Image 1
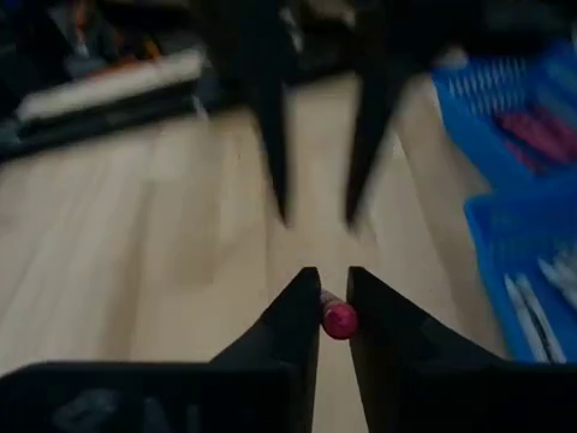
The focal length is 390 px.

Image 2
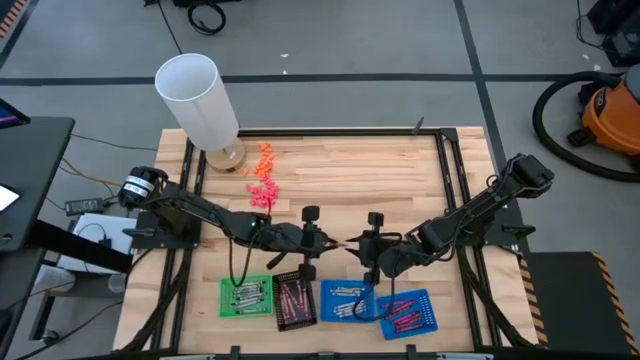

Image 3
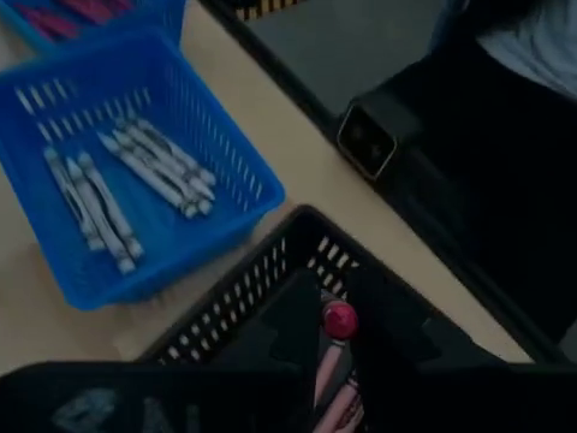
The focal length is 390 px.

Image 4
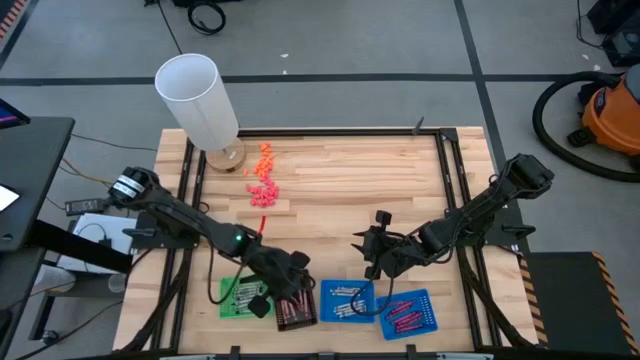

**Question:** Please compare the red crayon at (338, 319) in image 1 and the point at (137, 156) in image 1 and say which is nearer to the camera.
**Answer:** red crayon at (338, 319) in image 1

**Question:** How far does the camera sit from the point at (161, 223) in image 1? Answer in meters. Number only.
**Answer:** 0.391

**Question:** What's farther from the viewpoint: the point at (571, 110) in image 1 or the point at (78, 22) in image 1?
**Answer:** point at (78, 22) in image 1

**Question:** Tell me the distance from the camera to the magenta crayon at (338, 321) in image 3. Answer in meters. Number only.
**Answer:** 0.086

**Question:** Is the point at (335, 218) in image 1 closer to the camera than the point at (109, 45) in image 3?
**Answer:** No

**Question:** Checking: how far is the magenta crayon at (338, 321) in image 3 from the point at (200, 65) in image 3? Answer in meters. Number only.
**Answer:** 0.287

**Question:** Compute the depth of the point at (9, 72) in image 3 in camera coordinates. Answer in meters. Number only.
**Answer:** 0.221

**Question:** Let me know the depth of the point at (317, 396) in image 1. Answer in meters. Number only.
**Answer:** 0.244

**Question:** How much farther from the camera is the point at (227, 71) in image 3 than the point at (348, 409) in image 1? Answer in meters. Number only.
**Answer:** 0.085

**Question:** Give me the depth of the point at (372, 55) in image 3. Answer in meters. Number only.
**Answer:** 1.483

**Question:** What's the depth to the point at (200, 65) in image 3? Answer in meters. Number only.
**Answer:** 0.319

